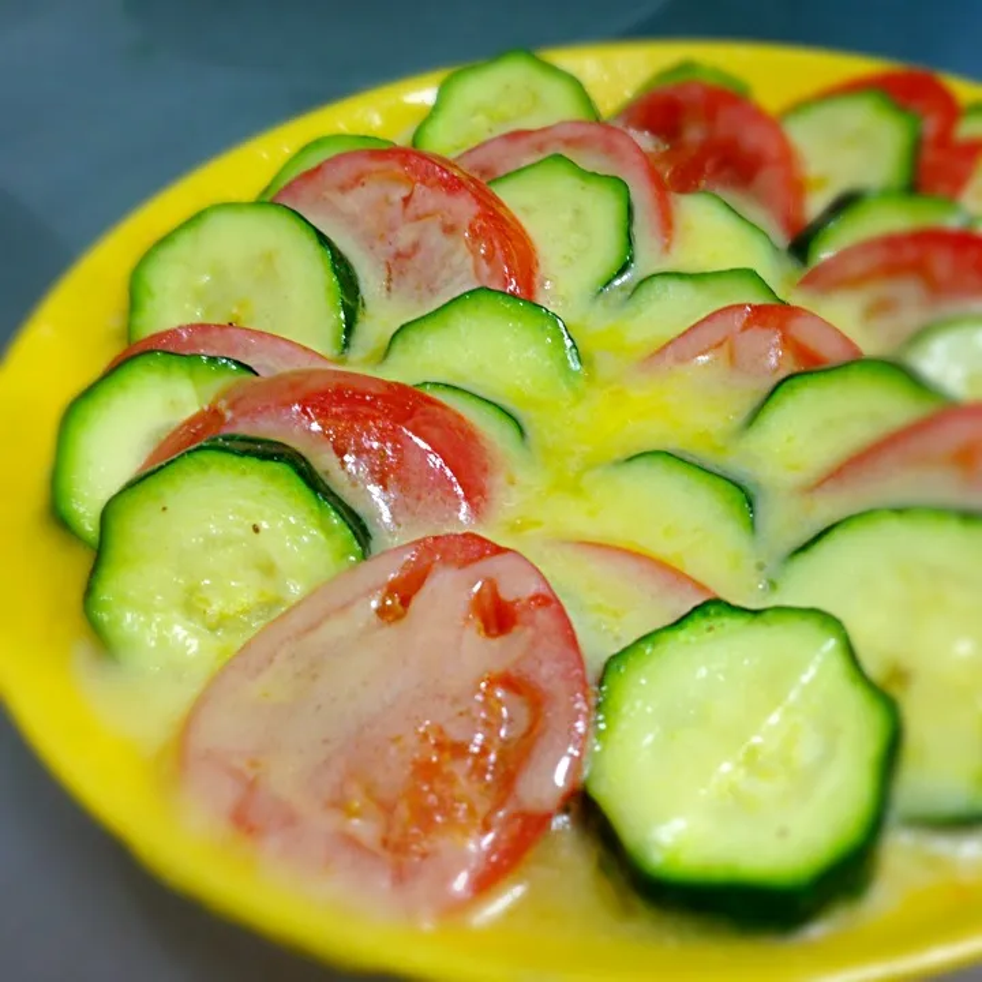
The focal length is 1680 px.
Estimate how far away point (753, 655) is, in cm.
23.6
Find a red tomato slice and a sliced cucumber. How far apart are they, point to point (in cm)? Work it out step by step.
Red tomato slice: pixel (401, 726), depth: about 23.8 cm
Sliced cucumber: pixel (745, 761), depth: about 22.9 cm
Offset in the image plane: about 4.7 cm
Depth offset = 23.8 - 22.9 = 0.9 cm
Straight-line distance = sqrt(offset in the image plane^2 + depth offset^2) = sqrt(4.7^2 + 0.9^2) = 4.8 cm
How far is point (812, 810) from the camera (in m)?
0.222
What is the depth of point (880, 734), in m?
0.226
